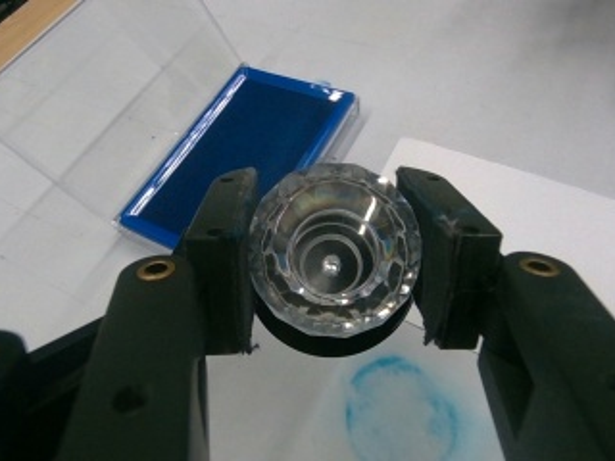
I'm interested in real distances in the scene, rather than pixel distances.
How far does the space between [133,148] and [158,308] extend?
0.238 meters

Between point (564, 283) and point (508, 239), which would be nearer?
point (564, 283)

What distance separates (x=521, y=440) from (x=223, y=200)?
0.240 ft

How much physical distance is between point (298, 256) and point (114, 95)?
0.277m

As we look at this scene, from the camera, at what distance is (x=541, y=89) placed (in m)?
0.254

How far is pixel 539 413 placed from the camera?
0.199 feet

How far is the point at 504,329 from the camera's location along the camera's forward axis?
0.077 meters

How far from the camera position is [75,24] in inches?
7.94

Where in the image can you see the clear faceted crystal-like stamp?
(335, 252)

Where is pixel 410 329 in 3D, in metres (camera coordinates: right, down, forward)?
(0.048, 0.046, 0.193)

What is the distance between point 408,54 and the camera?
0.937 ft

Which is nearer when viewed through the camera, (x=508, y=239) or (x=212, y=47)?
(x=508, y=239)

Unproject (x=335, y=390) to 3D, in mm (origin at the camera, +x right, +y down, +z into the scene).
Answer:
(12, 71, 184)

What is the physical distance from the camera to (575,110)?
24.3 cm

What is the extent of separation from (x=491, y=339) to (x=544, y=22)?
0.290 m

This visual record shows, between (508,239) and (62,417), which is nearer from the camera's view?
(62,417)

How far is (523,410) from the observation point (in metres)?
0.069

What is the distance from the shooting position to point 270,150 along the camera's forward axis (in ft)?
0.785
